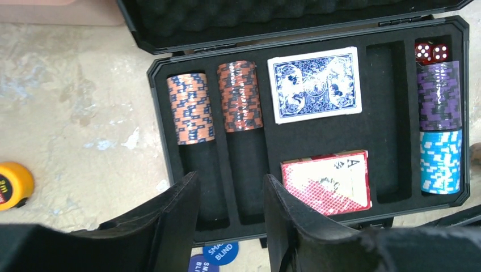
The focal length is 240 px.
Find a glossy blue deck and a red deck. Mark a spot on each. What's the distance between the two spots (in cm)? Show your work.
Glossy blue deck: pixel (315, 84), depth ≈ 24.5 cm
Red deck: pixel (327, 181), depth ≈ 25.8 cm
Gap across the image ≈ 10.2 cm
Depth gap = 25.8 - 24.5 = 1.3 cm
Total distance = √(gap across the image² + depth gap²) = √(10.2² + 1.3²) = 10.3 cm
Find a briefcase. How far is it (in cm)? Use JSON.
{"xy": [160, 113], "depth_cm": 25.3}
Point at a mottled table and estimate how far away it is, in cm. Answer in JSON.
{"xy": [85, 113], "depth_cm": 30.0}
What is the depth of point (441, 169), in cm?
25.5
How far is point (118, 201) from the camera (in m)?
0.318
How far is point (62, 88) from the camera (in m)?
0.295
